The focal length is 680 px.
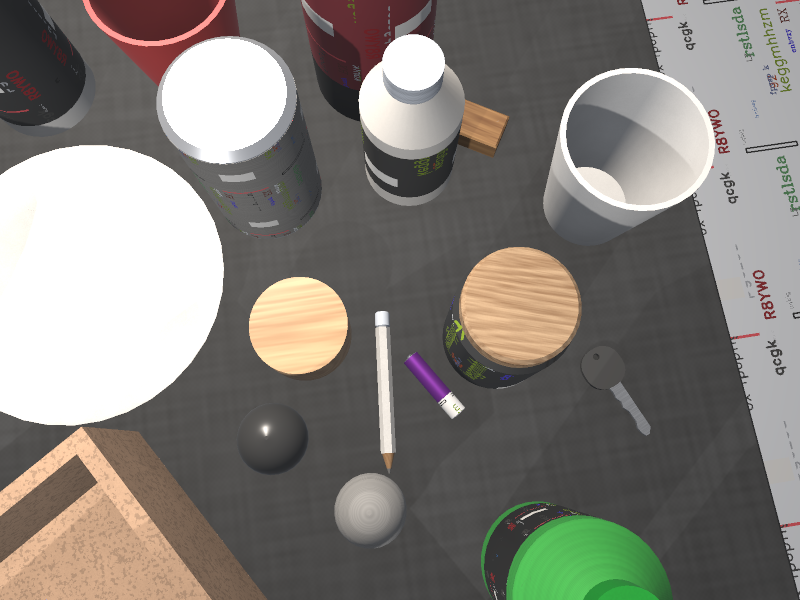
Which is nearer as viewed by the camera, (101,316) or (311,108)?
(101,316)

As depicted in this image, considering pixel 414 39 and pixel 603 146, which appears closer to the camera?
pixel 414 39

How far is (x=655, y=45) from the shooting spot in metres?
1.235

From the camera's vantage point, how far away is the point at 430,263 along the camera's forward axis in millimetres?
428

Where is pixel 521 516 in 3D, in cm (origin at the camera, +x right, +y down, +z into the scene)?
(6.3, 11.2, 35.3)

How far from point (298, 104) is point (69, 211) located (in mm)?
191

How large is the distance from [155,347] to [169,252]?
0.197ft

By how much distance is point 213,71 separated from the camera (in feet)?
1.054

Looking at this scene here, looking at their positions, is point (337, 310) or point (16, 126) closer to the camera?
point (337, 310)

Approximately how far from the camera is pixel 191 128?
31.5cm

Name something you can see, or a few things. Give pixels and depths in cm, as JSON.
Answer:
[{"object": "pencil", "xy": [385, 388], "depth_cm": 40.3}, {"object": "battery", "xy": [434, 385], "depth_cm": 40.1}]

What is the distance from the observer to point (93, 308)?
0.416 m

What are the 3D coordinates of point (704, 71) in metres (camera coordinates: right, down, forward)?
(0.545, -0.409, 1.224)

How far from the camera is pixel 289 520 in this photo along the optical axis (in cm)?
39.4

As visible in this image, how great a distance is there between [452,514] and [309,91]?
0.930 feet

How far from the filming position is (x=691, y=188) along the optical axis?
0.338m

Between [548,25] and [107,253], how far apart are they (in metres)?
0.326

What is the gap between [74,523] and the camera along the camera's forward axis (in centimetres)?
39.0
